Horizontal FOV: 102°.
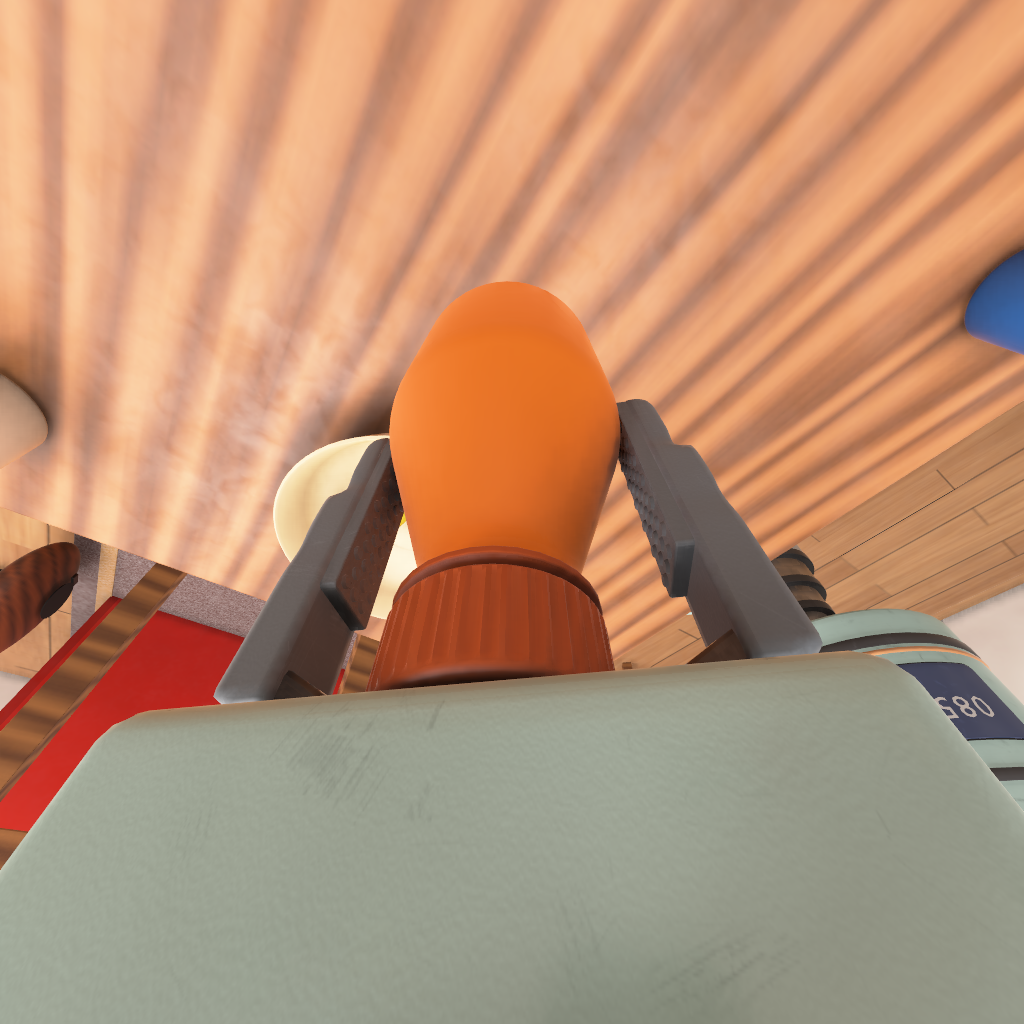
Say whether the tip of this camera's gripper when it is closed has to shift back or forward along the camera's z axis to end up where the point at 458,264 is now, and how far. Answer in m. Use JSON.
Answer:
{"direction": "forward", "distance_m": 0.124}

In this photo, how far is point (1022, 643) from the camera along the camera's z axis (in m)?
1.509

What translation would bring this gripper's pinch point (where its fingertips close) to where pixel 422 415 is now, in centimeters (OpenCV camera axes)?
(-1.9, 0.4, -4.2)

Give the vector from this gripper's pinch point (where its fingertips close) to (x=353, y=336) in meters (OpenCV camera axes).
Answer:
(-0.109, -0.096, 0.151)

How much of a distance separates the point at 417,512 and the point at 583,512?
3.3 centimetres

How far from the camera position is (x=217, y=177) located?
230mm

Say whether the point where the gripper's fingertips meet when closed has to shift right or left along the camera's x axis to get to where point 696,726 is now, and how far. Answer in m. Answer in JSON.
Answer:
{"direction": "right", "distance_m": 0.017}

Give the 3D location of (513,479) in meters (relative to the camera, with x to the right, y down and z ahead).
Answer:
(0.000, -0.006, 0.074)

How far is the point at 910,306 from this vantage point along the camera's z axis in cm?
27.2

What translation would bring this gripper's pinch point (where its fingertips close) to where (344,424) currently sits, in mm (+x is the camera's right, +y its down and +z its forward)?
(-132, -44, 194)

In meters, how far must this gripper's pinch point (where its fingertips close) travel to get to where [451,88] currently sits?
0.206

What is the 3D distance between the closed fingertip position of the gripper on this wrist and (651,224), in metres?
0.202

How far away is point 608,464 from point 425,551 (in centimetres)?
4.9

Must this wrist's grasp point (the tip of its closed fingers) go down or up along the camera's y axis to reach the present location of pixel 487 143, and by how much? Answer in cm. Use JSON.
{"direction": "up", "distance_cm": 17.4}

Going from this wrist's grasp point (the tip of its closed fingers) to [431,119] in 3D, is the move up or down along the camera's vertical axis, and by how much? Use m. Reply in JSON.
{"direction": "up", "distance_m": 0.181}

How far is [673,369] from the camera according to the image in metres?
0.298

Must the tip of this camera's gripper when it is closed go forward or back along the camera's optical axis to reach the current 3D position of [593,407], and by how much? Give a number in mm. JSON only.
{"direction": "back", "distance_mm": 38}

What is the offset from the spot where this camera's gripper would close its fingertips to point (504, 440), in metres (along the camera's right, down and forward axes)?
(0.000, 0.011, -0.054)

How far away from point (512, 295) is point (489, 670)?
11.4 centimetres

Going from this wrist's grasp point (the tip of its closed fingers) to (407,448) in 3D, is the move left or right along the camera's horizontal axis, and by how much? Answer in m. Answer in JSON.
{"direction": "left", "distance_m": 0.022}
